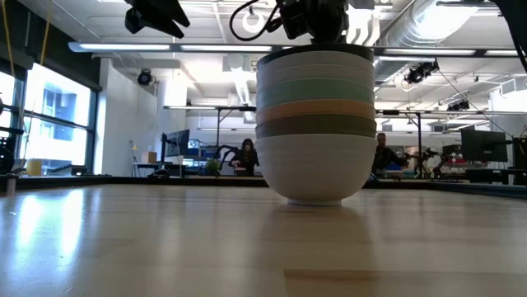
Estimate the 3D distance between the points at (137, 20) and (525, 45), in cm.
66.2
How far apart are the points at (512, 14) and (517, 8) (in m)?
0.013
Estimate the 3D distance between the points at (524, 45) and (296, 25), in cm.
35.5
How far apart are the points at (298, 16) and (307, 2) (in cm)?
2.5
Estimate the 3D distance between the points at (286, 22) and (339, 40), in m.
0.099
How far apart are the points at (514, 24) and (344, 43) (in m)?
0.254
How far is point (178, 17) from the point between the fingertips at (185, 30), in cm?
3.3
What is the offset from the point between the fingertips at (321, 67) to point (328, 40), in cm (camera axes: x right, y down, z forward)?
0.9, -4.0, -0.5
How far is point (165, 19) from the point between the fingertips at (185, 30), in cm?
4.5
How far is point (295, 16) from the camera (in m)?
0.461
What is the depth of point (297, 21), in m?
0.471
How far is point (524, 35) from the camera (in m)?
0.407
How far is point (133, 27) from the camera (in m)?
0.498
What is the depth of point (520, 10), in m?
0.397
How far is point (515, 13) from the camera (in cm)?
40.7
